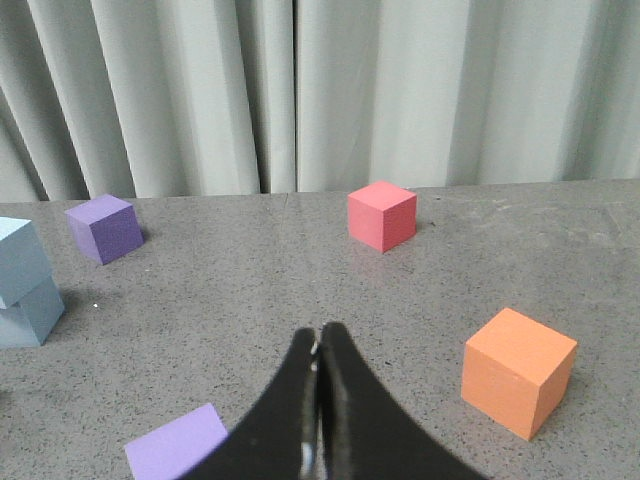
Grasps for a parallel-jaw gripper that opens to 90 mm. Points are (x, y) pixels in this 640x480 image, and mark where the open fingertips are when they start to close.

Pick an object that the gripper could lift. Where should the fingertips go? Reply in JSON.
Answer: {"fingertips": [[455, 363], [577, 388]]}

